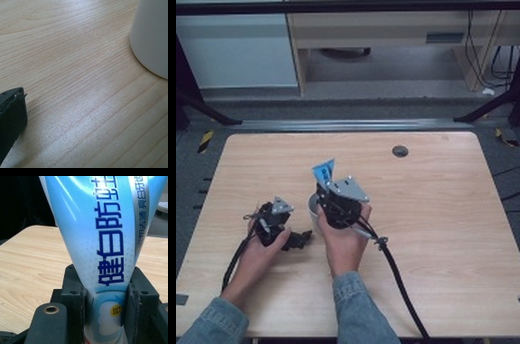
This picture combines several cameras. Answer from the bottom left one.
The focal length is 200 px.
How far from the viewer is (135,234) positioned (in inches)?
2.99

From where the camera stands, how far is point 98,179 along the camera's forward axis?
73 millimetres

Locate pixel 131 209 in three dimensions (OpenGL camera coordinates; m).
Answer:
(0.018, 0.019, -0.074)

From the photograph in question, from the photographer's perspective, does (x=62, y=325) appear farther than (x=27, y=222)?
No

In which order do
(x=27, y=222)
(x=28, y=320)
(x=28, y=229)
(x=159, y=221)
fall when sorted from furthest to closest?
(x=159, y=221) → (x=27, y=222) → (x=28, y=229) → (x=28, y=320)

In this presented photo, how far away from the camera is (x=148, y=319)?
7.5 centimetres

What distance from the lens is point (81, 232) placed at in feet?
0.244

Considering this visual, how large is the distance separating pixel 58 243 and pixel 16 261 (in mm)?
98

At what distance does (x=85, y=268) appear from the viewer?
79mm

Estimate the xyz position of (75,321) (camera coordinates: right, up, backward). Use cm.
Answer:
(-0.3, -2.5, -7.8)

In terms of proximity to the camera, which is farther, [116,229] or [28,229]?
[28,229]

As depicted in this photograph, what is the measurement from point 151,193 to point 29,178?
4.702 feet

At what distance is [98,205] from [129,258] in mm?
24

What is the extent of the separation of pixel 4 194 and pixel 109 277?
5.141ft

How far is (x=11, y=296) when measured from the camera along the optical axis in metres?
0.308

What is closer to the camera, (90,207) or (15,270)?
(90,207)

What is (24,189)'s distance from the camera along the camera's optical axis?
1.348 m

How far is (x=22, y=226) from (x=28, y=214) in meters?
0.131

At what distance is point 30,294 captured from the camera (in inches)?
12.08

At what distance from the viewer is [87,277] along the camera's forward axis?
80 millimetres

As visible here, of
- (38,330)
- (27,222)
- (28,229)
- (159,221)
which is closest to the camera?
(38,330)

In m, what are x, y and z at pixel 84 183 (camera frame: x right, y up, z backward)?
(0.000, 0.028, -0.072)
